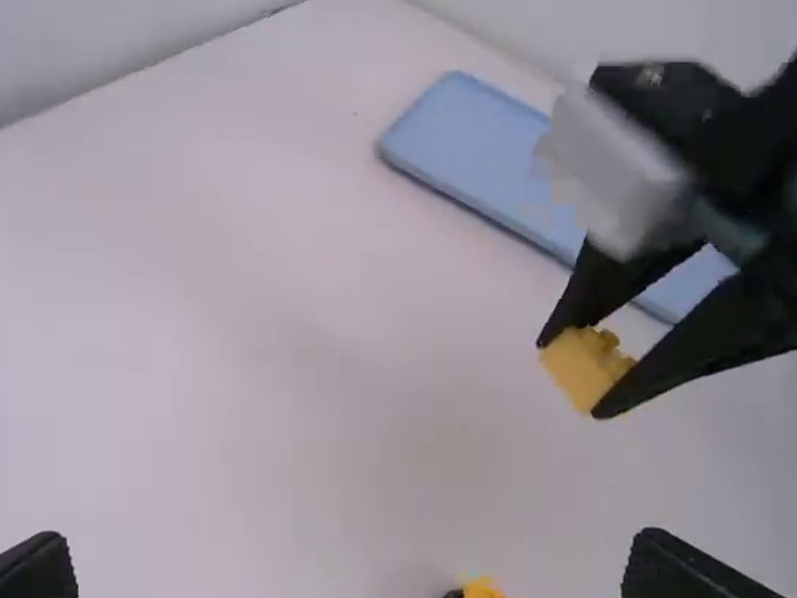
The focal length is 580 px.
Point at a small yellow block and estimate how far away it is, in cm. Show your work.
Position in the image: (581, 367)
Opposite edges: (558, 387), (618, 339)
Size in the image = sqrt((618 - 558)^2 + (387 - 339)^2) = 77 px
Physical size: about 3.1 cm
Distance from the camera = focal length * physical size / size in the image = 580 * 3.1 / 77 = 23.4 cm
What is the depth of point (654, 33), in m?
0.723
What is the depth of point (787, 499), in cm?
41.0
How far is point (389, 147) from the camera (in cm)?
52.5
